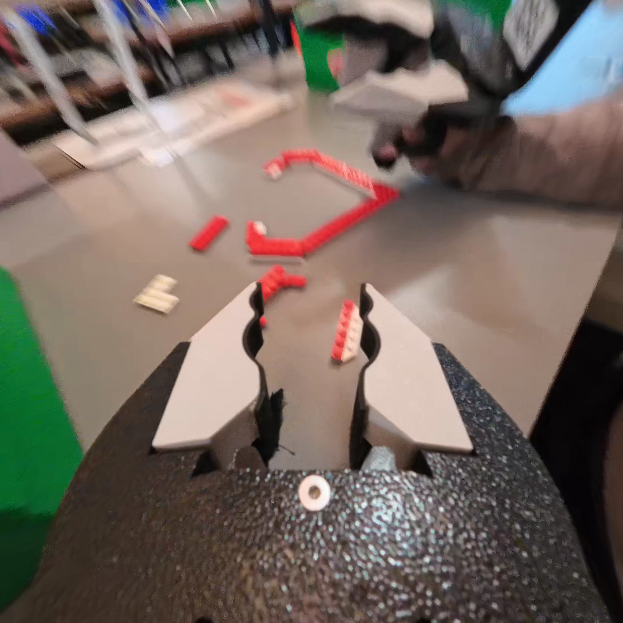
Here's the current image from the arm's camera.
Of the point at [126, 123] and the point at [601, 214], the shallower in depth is the point at [601, 214].
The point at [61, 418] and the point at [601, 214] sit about 45.5 cm from each other.
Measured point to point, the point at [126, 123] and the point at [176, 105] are 10.8 cm apart.
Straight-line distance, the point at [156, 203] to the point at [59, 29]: 348.8 cm.
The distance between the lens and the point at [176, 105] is 51.2 cm.
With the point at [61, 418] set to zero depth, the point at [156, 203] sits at 15.9 cm.
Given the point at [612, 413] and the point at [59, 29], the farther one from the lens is the point at [59, 29].
